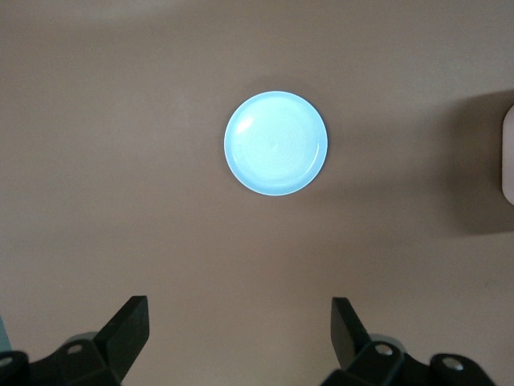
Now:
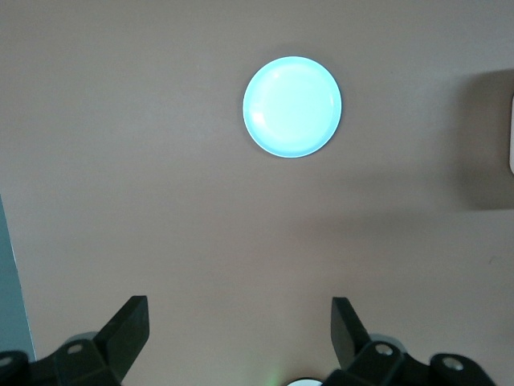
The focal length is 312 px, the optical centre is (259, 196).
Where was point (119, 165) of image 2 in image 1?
[100, 211]
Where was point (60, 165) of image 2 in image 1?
[38, 214]
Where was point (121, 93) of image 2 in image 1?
[95, 137]
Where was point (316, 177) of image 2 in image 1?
[305, 212]
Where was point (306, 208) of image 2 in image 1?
[297, 243]
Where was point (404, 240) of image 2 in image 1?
[399, 268]
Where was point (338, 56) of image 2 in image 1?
[320, 87]
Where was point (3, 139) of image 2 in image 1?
out of view
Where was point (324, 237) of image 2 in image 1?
[318, 271]
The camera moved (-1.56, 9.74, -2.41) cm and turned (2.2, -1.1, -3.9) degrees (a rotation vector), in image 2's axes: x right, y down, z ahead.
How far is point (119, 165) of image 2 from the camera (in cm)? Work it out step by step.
Match in image 1: (100, 211)
Lens distortion: small
With the camera's turn undone = (100, 211) rotated by (-2.2, 1.1, 3.9) degrees = (106, 212)
Shift in y = 212 - 165 = 47 px
Pixels from centre = 212 - 196 = 16 px
Depth = (focal length * move down - pixels from centre * move ahead) / shift = (312 * 9.74 - 16 * (-2.41)) / 47 = (3038.88 - (-38.56)) / 47 = 3077.44 / 47 = 65.5 cm
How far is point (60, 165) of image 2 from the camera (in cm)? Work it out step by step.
Match in image 1: (38, 214)
Lens distortion: small
With the camera's turn undone = (38, 214) rotated by (-2.2, 1.1, 3.9) degrees = (45, 211)
Shift in y = 211 - 165 = 46 px
Pixels from centre = 211 - 196 = 15 px
Depth = (focal length * move down - pixels from centre * move ahead) / shift = (312 * 9.74 - 15 * (-2.41)) / 46 = (3038.88 - (-36.15)) / 46 = 3075.03 / 46 = 66.8 cm
